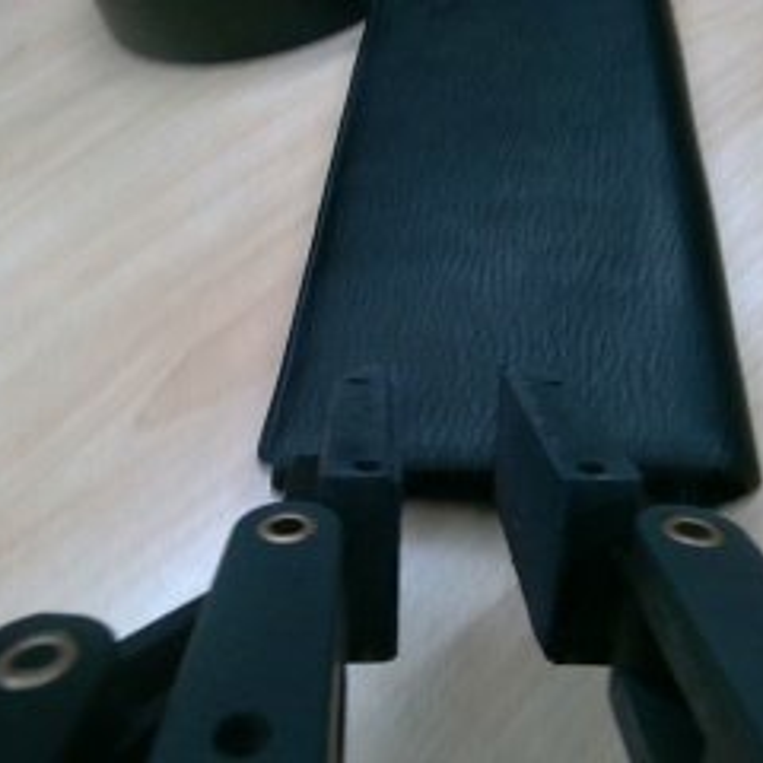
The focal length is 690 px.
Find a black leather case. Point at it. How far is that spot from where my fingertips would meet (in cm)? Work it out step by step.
Where the fingertips would meet: pixel (440, 427), depth ≈ 11.4 cm
Black leather case: pixel (513, 249), depth ≈ 16.3 cm
Forward = object depth − fingertip depth = 16.3 − 11.4 = 4.9 cm
Right of the fingertips ≈ 2.1 cm
Down from the fingertips ≈ -3.9 cm
Distance = √(forward² + right² + down²) = √(4.9² + 2.1² + (-3.9)²) = 6.6 cm
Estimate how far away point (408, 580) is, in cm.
13.5
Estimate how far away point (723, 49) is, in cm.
20.8
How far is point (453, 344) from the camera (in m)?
0.150
